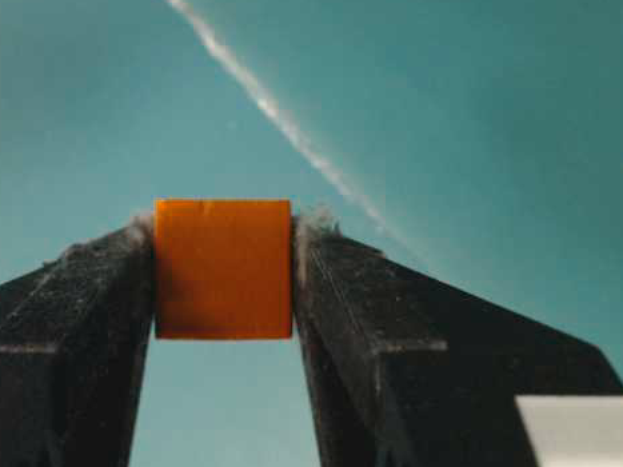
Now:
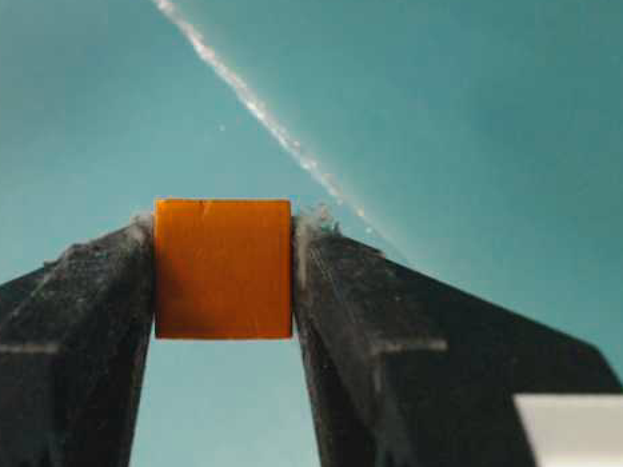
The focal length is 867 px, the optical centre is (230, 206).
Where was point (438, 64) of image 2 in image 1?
[450, 64]
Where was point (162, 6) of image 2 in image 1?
[173, 2]
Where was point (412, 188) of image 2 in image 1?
[423, 188]
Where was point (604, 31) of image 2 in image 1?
[618, 32]
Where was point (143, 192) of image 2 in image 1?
[152, 190]
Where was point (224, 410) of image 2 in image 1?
[232, 409]
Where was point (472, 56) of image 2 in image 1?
[485, 56]
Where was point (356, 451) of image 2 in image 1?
on the gripper
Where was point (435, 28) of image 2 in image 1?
[447, 28]
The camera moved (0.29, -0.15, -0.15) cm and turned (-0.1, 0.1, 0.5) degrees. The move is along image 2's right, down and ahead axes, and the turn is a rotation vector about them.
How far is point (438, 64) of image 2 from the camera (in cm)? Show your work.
Same point in image 1: (450, 64)
Lens distortion: small
Corrected for the turn = (450, 64) rotated by (0.1, -0.1, -0.5) degrees = (447, 61)
Shift in x = 447 − 438 = 9 px, too small to triangulate
Depth by eye ≈ 32.5 cm
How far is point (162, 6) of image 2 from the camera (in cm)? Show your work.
Same point in image 1: (173, 2)
Lens distortion: small
Corrected for the turn = (173, 2) rotated by (0.1, -0.1, -0.5) degrees = (170, 1)
Shift in x = 170 − 162 = 8 px, too small to triangulate
Depth by eye ≈ 34.1 cm
